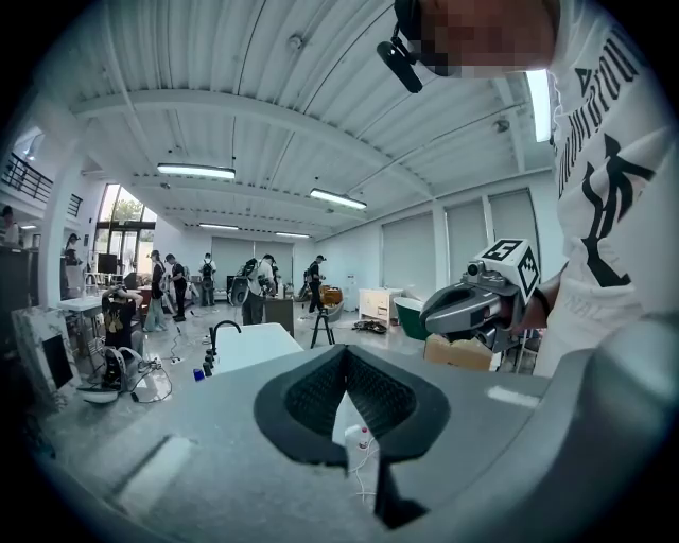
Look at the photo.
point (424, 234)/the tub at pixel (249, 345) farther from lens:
point (424, 234)
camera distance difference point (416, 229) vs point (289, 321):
93cm
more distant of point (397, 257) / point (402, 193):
point (397, 257)
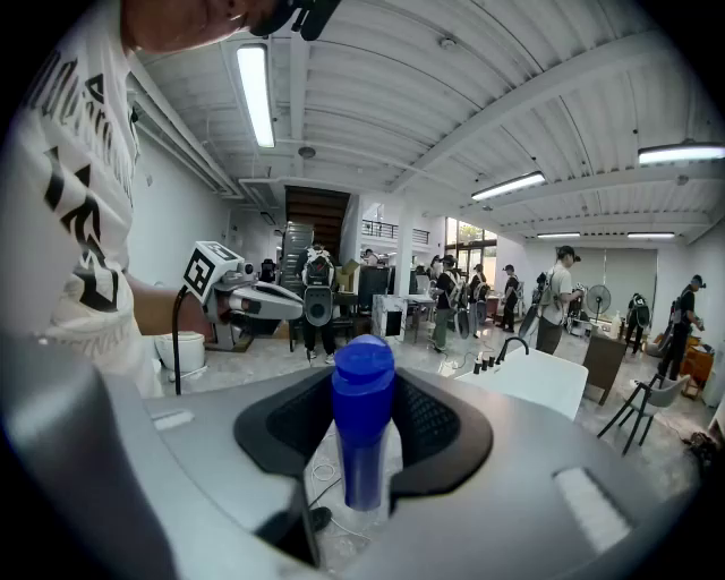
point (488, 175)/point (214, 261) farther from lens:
point (488, 175)
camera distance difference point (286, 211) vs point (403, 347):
53cm
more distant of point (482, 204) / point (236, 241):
point (236, 241)
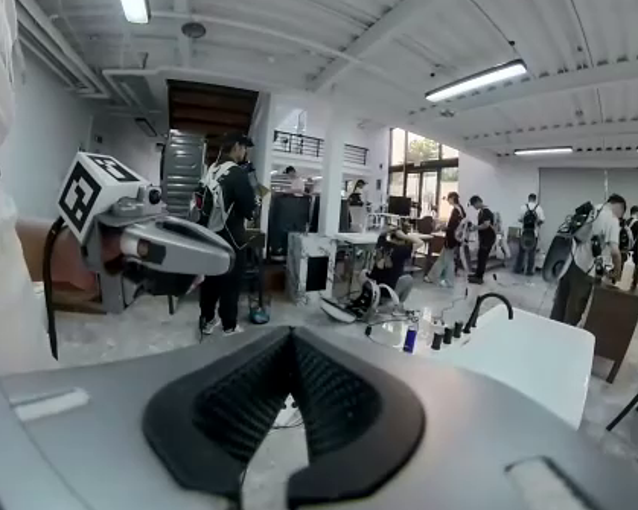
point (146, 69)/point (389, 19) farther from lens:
point (146, 69)
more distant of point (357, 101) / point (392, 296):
point (357, 101)
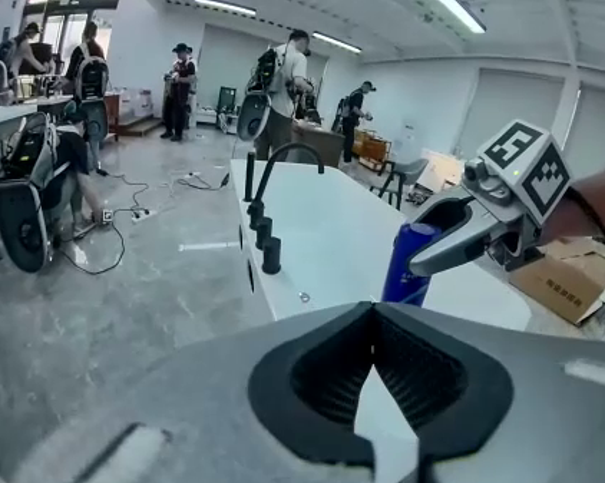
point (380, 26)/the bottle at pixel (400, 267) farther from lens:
point (380, 26)
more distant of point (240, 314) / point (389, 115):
point (389, 115)
